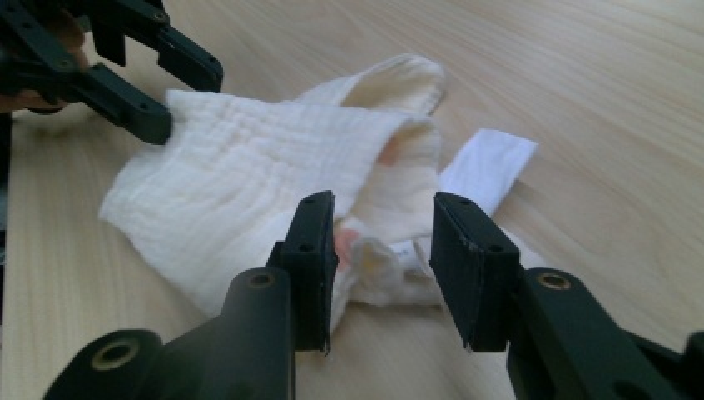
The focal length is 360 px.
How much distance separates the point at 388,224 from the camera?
0.459 ft

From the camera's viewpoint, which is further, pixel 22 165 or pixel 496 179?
pixel 22 165

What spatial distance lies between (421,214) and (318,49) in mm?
163

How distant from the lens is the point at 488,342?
0.074m

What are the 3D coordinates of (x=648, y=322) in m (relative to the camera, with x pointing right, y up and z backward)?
(0.098, -0.040, -0.118)

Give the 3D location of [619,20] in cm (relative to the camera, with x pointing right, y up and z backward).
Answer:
(15.1, 10.1, -20.3)

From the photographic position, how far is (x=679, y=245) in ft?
0.424

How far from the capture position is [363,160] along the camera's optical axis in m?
0.134

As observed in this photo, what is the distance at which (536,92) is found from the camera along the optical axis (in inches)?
7.31

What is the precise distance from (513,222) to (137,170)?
0.600ft

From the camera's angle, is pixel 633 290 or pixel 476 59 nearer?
pixel 633 290

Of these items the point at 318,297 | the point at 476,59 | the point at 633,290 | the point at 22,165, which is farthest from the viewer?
the point at 22,165

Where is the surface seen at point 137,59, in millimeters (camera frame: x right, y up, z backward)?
(-185, 121, -309)

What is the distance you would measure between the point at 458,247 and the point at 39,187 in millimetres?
278

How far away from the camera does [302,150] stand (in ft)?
0.499

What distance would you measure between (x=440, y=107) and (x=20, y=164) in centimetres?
29.2

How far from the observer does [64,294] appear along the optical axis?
17.9 cm

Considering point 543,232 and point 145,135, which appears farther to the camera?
point 145,135

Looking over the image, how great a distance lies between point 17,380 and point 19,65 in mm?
135

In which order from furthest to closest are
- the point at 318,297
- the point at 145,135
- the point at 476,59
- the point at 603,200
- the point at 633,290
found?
the point at 476,59
the point at 145,135
the point at 603,200
the point at 633,290
the point at 318,297

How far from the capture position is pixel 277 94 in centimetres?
23.5

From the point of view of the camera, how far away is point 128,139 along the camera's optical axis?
24.3cm

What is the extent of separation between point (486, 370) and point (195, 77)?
0.638 feet
